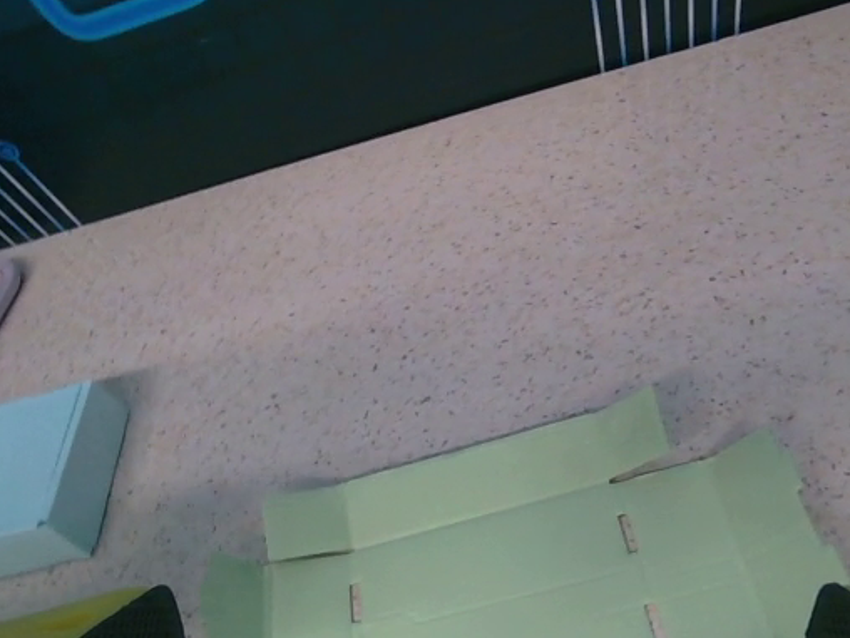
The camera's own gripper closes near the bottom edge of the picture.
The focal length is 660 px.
how far in front of the tool tip is the paper box located at x=30, y=461, along the approach
(Unit: mm) Digits only.
266

If the gripper were to line up with the paper box located at x=30, y=461, would it shift left or right?
left

